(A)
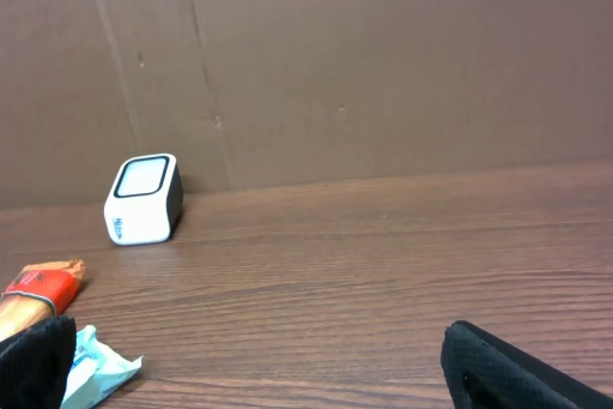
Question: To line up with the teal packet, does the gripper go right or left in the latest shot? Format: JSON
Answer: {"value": "left"}

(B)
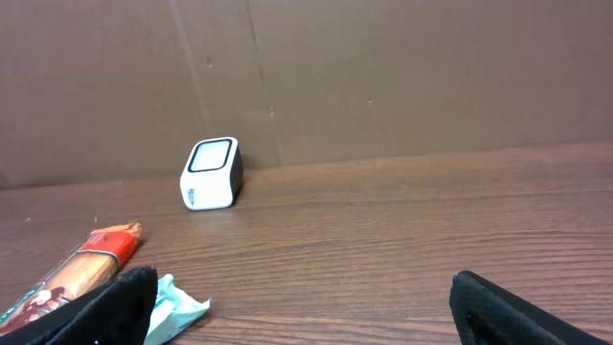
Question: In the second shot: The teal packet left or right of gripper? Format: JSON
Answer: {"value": "left"}

